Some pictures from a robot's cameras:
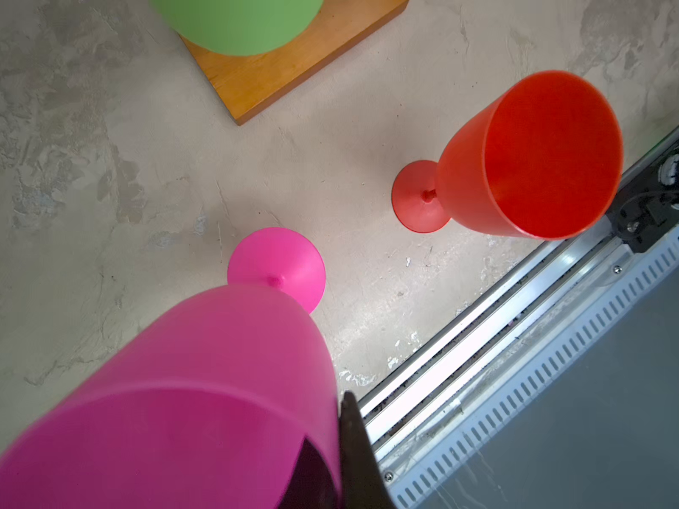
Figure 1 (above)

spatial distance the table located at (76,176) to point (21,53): 12 centimeters
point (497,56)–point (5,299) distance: 56 centimeters
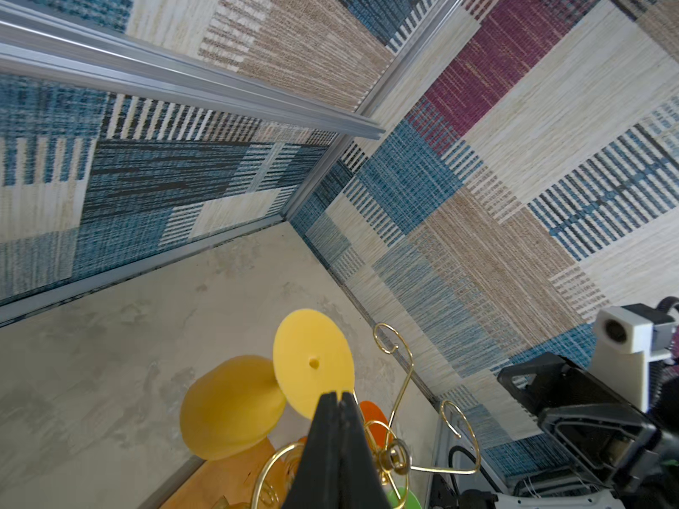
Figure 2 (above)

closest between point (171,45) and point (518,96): Point (171,45)
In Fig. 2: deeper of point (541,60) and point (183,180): Point (541,60)
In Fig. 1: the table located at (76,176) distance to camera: 27 centimeters
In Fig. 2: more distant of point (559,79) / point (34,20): Point (559,79)
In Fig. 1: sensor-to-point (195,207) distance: 29 centimeters
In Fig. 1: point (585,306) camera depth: 35 centimeters
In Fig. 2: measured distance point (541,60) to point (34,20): 74 centimeters
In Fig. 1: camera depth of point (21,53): 26 centimeters
